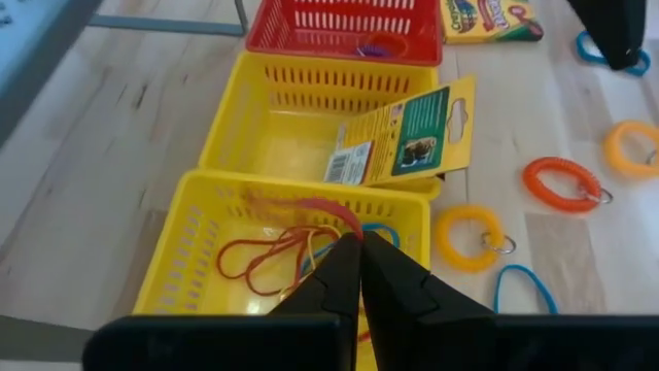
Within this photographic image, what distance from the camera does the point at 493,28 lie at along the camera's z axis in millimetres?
336

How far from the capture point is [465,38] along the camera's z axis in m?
0.335

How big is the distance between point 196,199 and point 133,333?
0.624ft

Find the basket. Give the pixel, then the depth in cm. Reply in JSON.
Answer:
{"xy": [274, 257], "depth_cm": 24.0}

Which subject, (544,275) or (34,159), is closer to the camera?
(544,275)

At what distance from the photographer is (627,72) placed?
31.9cm

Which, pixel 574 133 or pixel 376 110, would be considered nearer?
pixel 376 110

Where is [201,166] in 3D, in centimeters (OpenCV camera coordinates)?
(-8.3, -1.4, 21.2)

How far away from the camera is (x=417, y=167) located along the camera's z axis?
19.9cm

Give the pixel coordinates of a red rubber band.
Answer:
[345, 214]

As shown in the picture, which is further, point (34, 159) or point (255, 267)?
point (34, 159)

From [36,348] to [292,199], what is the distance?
14.1 cm

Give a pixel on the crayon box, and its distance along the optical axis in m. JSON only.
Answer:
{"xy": [405, 139], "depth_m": 0.219}

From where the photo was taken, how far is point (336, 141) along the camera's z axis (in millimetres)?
286

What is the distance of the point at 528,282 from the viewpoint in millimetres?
232

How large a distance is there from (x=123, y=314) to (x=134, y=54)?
26.2cm

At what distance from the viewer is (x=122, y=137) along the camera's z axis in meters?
0.296

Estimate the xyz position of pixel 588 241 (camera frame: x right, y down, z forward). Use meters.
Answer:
(0.191, 0.039, 0.245)

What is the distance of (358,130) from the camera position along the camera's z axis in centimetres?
26.1

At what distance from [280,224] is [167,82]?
195mm
